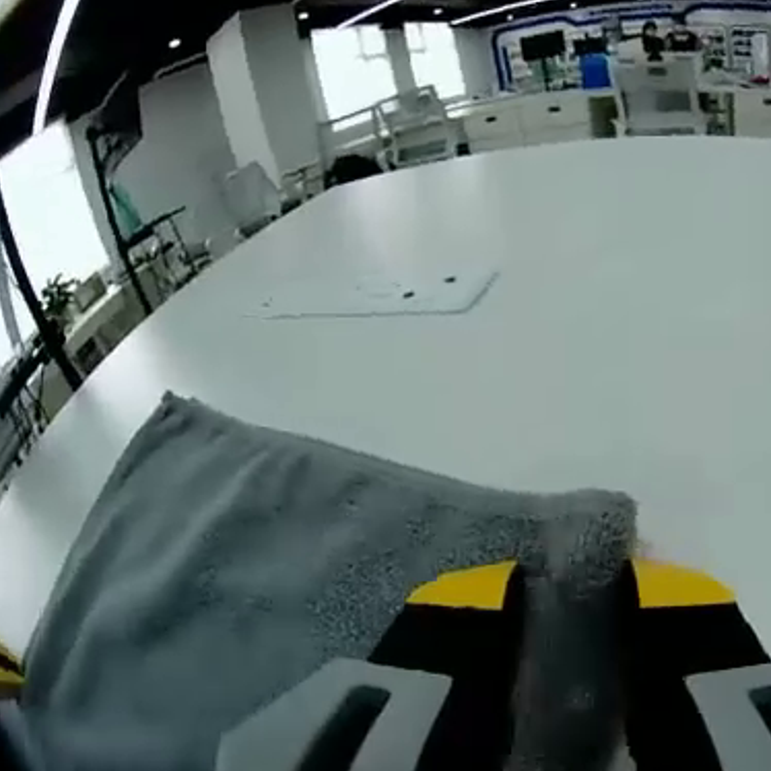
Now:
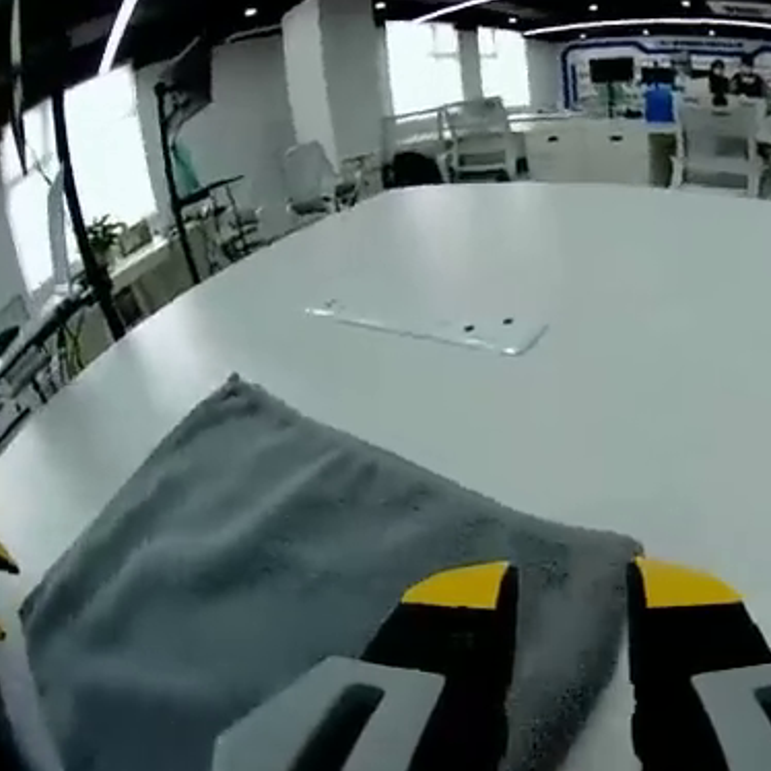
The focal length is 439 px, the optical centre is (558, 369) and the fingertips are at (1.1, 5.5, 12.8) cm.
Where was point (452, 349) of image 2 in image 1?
[395, 320]
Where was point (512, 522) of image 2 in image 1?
[469, 503]
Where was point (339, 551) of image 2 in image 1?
[270, 569]
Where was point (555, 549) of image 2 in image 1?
[526, 526]
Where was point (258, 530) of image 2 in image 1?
[192, 559]
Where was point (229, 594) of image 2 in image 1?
[168, 639]
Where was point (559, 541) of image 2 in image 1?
[529, 516]
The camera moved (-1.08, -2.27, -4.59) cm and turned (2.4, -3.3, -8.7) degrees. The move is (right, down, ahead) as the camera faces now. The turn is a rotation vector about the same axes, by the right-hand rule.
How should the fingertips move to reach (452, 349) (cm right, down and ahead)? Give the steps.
In image 1: (395, 320)
Lens distortion: too large to triangulate
Depth ≈ 35.0 cm
Right of the camera ≈ -8.6 cm
Down from the camera ≈ -1.7 cm
Offset = (right, down, depth) − fingertips = (-8.6, -1.7, 35.0) − (1.1, 5.5, 12.8) = (-9.7, -7.2, 22.2) cm
Is that point where the fingertips would close? no
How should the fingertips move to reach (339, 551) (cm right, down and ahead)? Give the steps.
In image 1: (270, 569)
Lens distortion: too large to triangulate
Depth ≈ 19.3 cm
Right of the camera ≈ -11.4 cm
Down from the camera ≈ 9.5 cm
Offset = (right, down, depth) − fingertips = (-11.4, 9.5, 19.3) − (1.1, 5.5, 12.8) = (-12.5, 4.0, 6.5) cm
Is that point where the fingertips would close? no
